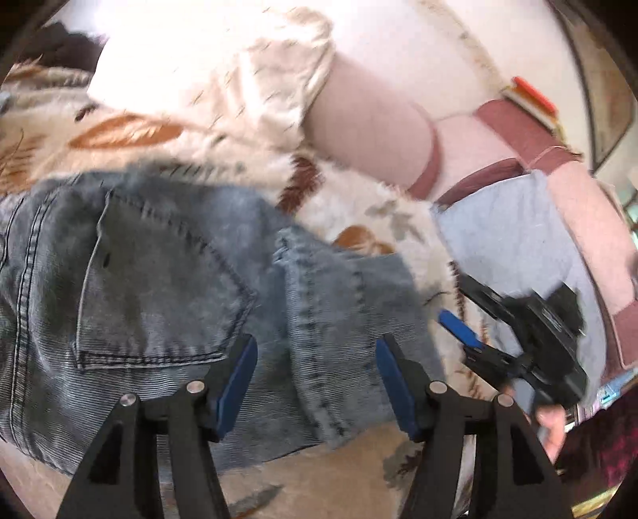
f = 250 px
Check if the point at (138, 232) is closer to camera than the pale crumpled cloth located at (223, 72). Answer yes or no. yes
Who's closer to the camera, the point at (127, 313) or the point at (424, 116)? point at (127, 313)
Estimate the distance from the camera to the point at (291, 395). Give it in mm. No need to be exact. Digits only. 141
